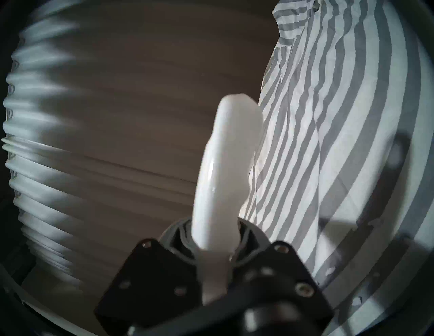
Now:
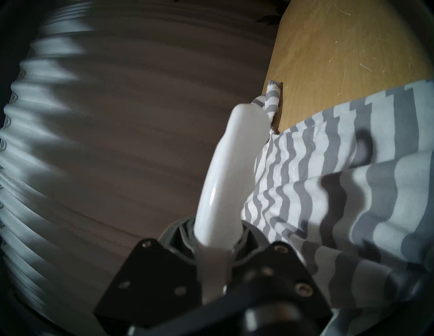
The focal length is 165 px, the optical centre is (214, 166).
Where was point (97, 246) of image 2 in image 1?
[121, 189]
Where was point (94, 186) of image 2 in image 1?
[111, 130]
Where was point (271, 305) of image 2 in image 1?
on the gripper
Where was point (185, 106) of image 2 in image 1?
[197, 31]
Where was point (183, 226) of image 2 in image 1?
on the gripper
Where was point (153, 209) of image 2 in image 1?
[173, 147]
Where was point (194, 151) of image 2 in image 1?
[211, 81]
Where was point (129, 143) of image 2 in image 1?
[140, 79]
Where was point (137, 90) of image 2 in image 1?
[143, 22]
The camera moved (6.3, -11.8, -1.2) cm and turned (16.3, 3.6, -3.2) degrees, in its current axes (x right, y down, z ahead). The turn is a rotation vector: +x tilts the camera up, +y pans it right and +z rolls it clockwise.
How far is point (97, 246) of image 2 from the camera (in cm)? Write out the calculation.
In image 1: (121, 189)
Lens distortion: too large to triangulate
Estimated depth ~ 96.7 cm
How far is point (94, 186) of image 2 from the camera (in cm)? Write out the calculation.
In image 1: (111, 130)
Lens distortion: too large to triangulate
Estimated depth ~ 99.0 cm
